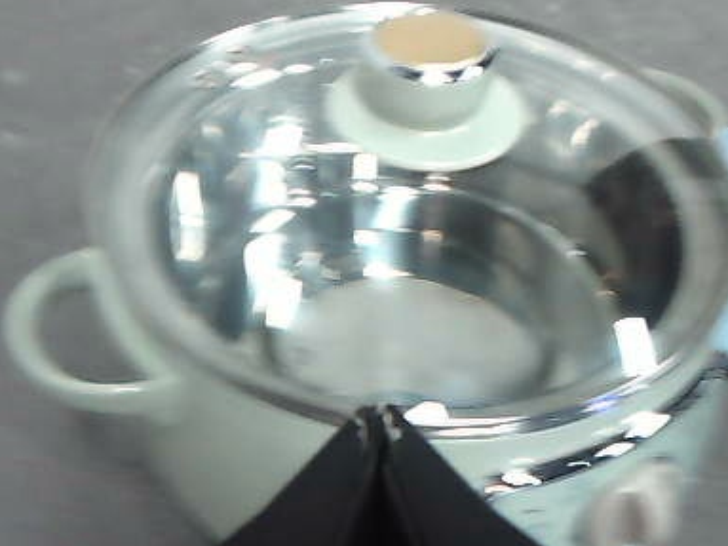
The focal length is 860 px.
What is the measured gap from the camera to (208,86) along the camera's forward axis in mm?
376

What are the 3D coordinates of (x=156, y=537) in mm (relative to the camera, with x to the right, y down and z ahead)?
(-90, 115, 380)

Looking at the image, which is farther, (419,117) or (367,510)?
(419,117)

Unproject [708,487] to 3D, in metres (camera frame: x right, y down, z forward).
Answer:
(0.157, 0.098, 0.394)

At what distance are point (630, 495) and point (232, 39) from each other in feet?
0.828

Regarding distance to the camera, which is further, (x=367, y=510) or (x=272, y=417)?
(x=272, y=417)

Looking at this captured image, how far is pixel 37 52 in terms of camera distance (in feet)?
2.113

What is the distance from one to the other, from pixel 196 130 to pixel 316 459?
284 millimetres

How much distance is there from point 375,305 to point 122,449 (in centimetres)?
14.2

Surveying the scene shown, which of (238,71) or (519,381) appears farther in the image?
(238,71)

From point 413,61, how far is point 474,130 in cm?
3.0

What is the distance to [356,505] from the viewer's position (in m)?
0.101

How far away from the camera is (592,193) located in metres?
0.357

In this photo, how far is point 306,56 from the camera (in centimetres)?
39.4

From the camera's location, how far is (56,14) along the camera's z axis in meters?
0.679

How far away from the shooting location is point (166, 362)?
11.23 inches

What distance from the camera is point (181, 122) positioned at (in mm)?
368

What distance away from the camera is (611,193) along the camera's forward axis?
0.354 meters

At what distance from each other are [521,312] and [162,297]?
158 millimetres

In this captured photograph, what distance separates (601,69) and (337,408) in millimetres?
203

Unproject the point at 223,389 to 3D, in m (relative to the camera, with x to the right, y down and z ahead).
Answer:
(-0.044, 0.036, 0.272)

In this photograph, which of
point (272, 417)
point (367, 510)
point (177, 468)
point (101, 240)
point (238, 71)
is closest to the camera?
point (367, 510)

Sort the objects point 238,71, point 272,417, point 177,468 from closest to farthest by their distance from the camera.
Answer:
point 272,417
point 177,468
point 238,71
